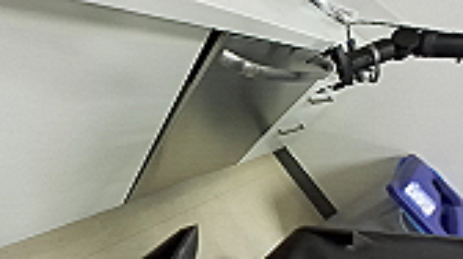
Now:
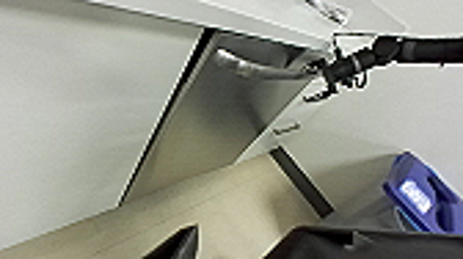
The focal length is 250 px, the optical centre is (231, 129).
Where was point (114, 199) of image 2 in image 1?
[119, 197]
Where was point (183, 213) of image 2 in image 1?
[186, 212]
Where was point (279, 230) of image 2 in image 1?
[282, 230]
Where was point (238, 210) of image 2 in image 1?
[241, 210]
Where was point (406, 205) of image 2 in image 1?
[411, 208]
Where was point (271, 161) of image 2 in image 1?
[274, 161]
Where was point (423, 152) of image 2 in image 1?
[428, 155]
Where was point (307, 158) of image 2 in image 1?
[310, 158]
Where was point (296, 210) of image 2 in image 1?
[299, 211]
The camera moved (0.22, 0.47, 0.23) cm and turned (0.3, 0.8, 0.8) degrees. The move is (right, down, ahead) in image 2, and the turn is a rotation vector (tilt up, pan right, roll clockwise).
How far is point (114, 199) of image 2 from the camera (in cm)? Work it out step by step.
Same point in image 1: (119, 197)
Lens distortion: small
Corrected for the turn = (119, 197) rotated by (-0.3, -0.8, -0.8) degrees = (116, 200)
Shift in x = 116 - 114 = 2 px, too small to triangulate
Depth ≈ 85.0 cm
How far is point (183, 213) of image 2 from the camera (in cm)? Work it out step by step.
Same point in image 1: (186, 212)
Lens distortion: small
Corrected for the turn = (186, 212) rotated by (-0.3, -0.8, -0.8) degrees = (183, 214)
Shift in y = 214 - 213 = 1 px, too small to triangulate
Depth ≈ 112.4 cm
